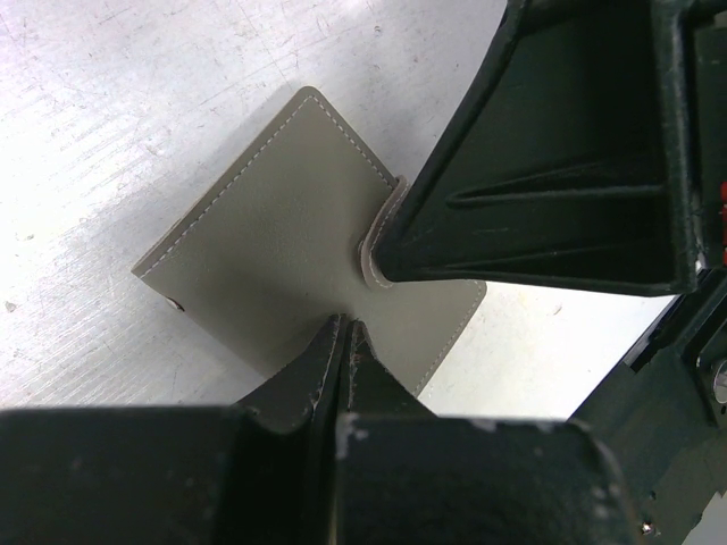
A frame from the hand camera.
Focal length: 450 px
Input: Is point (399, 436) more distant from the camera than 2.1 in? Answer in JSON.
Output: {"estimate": false}
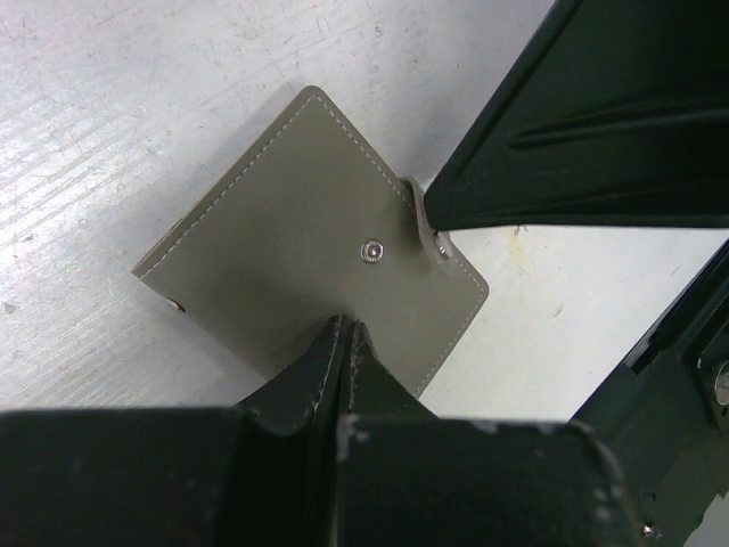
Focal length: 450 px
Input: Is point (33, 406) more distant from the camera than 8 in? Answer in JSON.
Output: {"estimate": false}
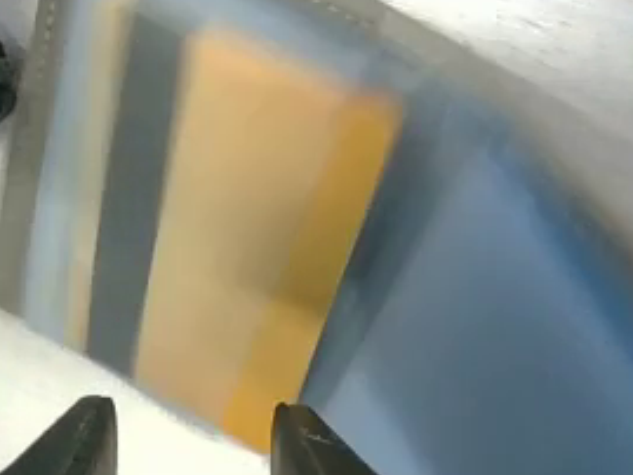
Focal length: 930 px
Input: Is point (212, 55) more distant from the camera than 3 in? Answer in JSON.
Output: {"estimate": true}
